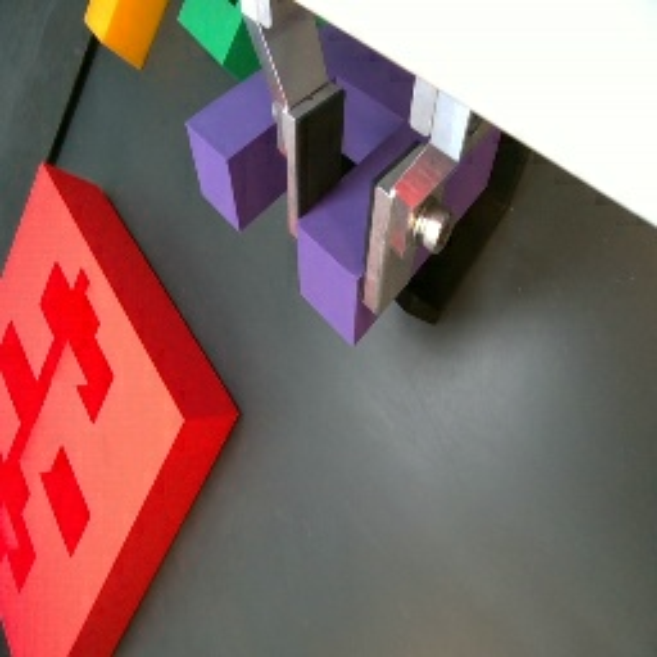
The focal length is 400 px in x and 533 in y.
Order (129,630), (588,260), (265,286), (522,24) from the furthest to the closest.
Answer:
(129,630) > (265,286) > (588,260) > (522,24)

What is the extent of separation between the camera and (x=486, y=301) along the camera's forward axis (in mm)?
208

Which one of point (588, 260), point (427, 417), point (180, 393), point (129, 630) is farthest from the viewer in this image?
point (129, 630)

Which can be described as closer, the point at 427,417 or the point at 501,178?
the point at 501,178

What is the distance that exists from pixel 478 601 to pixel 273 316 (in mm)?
173

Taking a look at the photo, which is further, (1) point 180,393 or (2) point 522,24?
(1) point 180,393

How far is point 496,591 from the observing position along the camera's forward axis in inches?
7.80

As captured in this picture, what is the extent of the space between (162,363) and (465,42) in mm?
235

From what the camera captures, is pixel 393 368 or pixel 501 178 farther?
pixel 393 368

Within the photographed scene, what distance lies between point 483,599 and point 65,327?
0.331m

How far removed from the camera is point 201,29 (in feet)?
0.921

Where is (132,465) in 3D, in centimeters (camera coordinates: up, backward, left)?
(-6.4, -25.5, 12.1)

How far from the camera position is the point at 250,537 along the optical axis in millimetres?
273

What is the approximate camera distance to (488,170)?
0.190m

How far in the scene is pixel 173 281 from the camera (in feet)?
1.061

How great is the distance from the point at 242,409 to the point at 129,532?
91 mm

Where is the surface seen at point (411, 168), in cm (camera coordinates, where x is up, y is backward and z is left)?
(3.6, -11.9, -2.7)

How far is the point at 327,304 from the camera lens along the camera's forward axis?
6.53 inches

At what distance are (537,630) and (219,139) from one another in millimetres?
227

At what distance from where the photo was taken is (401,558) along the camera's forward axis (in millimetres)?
222

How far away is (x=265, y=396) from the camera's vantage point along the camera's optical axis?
273mm

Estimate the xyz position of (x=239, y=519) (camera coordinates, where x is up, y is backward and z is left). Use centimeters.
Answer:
(-9.8, -27.8, 5.6)

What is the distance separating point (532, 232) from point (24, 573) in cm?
41.1
